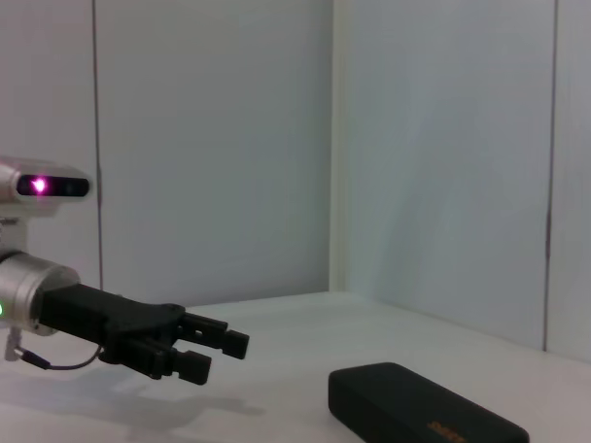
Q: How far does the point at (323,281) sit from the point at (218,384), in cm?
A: 46.7 centimeters.
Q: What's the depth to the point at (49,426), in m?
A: 0.455 meters.
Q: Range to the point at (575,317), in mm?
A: 618 millimeters.
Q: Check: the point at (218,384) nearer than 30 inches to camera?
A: Yes.
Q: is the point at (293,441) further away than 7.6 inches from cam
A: Yes.
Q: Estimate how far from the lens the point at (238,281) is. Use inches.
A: 36.1 inches.
